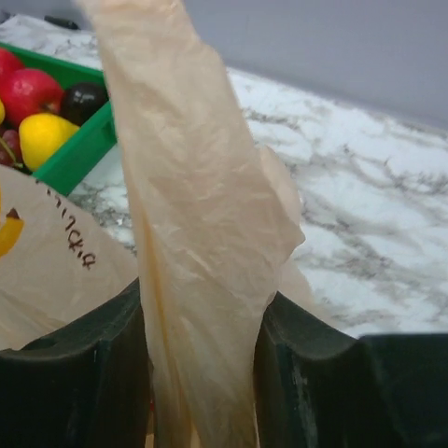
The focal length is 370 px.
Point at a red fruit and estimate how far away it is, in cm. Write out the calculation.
Location: (27, 92)
Edges: (3, 103), (58, 84)
Apparent size = √((58 − 3)² + (103 − 84)²) = 58 px
True size ≈ 6.6 cm
Distance from the camera = focal length × true size ÷ apparent size = 370 × 6.6 ÷ 58 = 42.1 cm
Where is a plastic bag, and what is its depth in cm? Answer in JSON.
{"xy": [214, 204], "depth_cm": 9.3}
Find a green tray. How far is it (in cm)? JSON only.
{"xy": [79, 154], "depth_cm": 40.1}
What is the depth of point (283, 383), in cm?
6.0
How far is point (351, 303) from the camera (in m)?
0.338
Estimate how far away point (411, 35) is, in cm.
41.9
